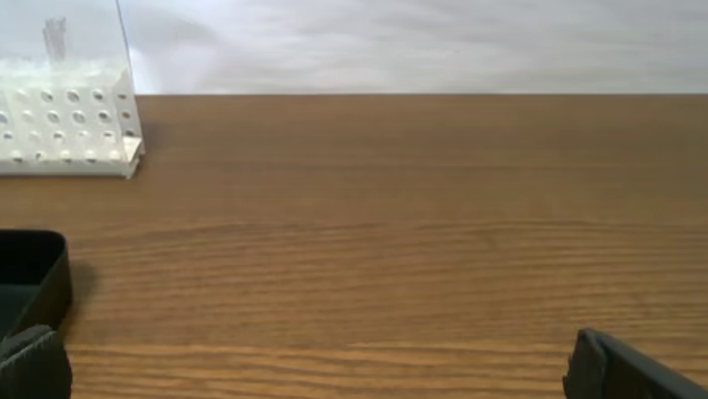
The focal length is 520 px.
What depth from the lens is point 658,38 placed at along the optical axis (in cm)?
61.8

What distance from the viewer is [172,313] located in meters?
0.324

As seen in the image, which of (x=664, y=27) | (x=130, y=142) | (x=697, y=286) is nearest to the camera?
(x=697, y=286)

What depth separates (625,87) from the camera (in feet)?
2.134

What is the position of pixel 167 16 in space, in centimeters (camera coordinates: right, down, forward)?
(-20.6, -20.2, 55.5)

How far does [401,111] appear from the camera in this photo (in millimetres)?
588

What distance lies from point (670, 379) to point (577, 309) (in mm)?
294

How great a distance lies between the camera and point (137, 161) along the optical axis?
1.544 feet

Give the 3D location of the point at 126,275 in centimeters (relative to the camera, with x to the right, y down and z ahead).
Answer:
(-16.0, 5.3, 35.0)

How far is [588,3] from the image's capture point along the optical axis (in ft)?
1.930

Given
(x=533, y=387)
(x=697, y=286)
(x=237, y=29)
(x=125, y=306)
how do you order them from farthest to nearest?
1. (x=237, y=29)
2. (x=697, y=286)
3. (x=125, y=306)
4. (x=533, y=387)

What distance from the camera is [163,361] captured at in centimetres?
29.3

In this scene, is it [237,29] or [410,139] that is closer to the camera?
[410,139]

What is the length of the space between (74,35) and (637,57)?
653 mm

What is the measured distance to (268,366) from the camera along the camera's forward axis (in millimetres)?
295

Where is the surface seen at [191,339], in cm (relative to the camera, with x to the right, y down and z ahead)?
(-9.9, 8.6, 30.7)

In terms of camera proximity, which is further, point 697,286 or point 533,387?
point 697,286

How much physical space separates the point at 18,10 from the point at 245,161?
0.319 meters

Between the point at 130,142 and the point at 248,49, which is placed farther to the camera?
the point at 248,49

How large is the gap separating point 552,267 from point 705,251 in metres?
0.126

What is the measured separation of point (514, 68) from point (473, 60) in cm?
5.2

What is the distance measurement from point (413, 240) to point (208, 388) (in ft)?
0.616

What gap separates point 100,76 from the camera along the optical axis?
0.417 meters
